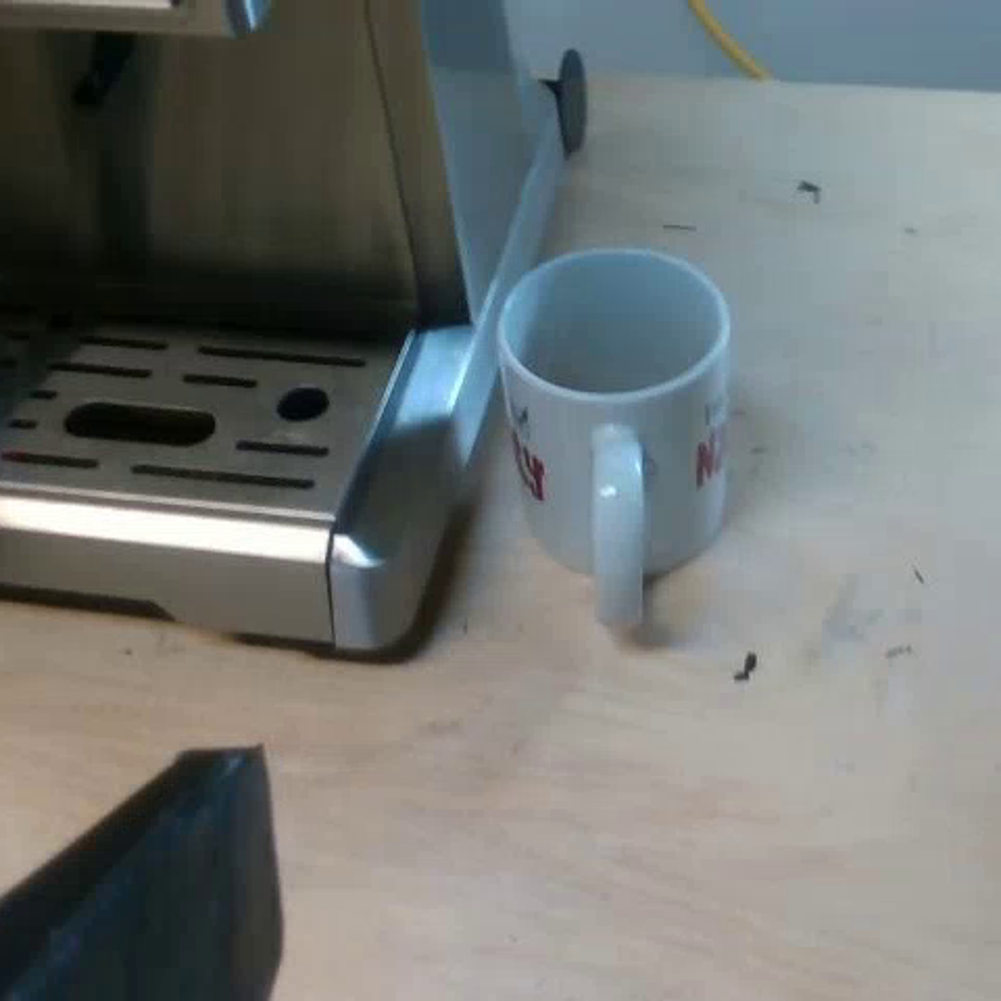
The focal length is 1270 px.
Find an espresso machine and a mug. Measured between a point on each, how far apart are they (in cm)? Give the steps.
Espresso machine: at (245, 224), depth ≈ 48.6 cm
Mug: at (609, 334), depth ≈ 48.5 cm
Gap in the image plane ≈ 14.4 cm
Depth gap = 48.6 − 48.5 = 0.1 cm
Straight-line distance = √(gap in the image plane² + depth gap²) = √(14.4² + 0.1²) = 14.4 cm
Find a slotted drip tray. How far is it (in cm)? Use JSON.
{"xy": [230, 418], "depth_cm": 46.8}
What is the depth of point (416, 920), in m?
0.400
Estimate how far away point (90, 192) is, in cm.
48.3
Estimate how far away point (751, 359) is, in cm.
56.8
